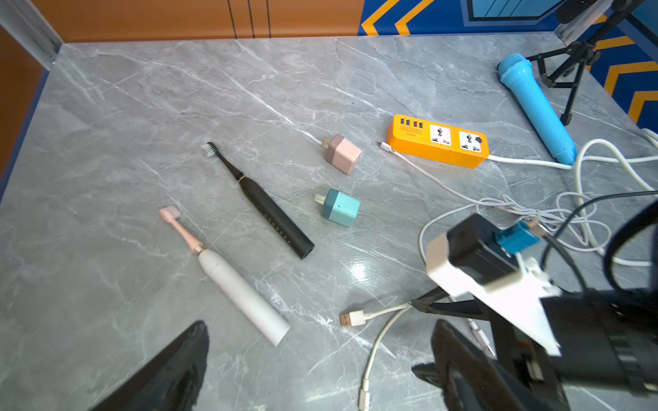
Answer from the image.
(1) Is the yellow power strip right of the gripper or left of it?
Solution: right
(2) How far in front of the tool tip does the yellow power strip sit along the approach axis, ignoring sideways offset in centimeters? Number only.
Solution: 30.8
(3) Tell me whether the teal adapter is left or right of the end effector.
Solution: right
